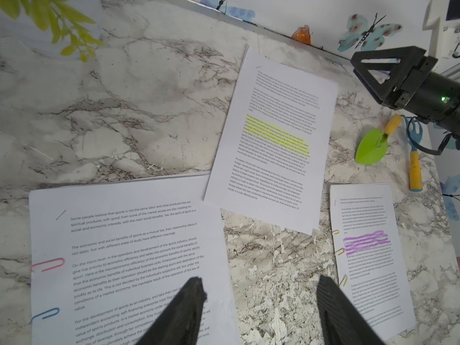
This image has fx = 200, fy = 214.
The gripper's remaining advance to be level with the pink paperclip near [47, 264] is four inches.
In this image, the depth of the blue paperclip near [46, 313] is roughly eight inches.
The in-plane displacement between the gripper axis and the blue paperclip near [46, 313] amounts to nine inches to the left and five inches down.
